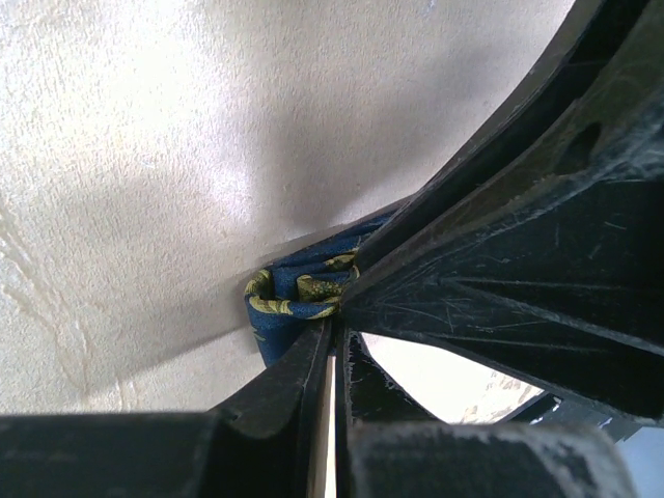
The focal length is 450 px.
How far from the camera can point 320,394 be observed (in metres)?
0.094

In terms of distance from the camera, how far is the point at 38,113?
0.105 meters

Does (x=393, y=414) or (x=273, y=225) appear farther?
(x=273, y=225)

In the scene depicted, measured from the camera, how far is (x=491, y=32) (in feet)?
0.512

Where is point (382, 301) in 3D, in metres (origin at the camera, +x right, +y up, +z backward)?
(0.013, -0.013, -0.113)

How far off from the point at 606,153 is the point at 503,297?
0.043 metres

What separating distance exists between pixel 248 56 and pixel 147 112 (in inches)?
1.19

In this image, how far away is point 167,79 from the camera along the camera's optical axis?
0.376 ft

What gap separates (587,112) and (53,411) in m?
0.155

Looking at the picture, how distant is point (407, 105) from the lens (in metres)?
0.152

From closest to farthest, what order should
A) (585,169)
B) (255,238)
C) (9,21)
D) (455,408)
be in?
(585,169)
(9,21)
(255,238)
(455,408)

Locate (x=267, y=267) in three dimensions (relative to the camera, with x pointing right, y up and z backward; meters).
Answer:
(-0.021, -0.006, -0.150)

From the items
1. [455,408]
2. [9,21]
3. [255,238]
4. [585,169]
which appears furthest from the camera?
[455,408]

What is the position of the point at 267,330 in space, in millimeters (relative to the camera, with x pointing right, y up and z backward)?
(-20, -25, -141)

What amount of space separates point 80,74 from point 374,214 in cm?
9.7

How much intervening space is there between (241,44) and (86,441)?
0.361 ft

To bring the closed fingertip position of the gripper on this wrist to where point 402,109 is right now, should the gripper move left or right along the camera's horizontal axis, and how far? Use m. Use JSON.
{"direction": "right", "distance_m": 0.023}

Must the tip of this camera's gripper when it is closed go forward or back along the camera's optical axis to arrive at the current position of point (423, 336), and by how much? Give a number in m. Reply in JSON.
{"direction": "back", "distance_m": 0.033}

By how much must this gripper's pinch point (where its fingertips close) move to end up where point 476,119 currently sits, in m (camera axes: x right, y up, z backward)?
(0.054, 0.075, -0.021)

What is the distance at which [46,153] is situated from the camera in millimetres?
109

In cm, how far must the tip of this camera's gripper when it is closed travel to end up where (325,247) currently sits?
2.6

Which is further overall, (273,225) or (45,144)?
(273,225)

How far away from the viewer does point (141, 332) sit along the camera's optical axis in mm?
138

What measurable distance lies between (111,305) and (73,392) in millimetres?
30

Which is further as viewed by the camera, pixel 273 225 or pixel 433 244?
pixel 273 225

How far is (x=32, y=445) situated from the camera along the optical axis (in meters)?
0.033

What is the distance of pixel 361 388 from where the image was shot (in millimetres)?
86
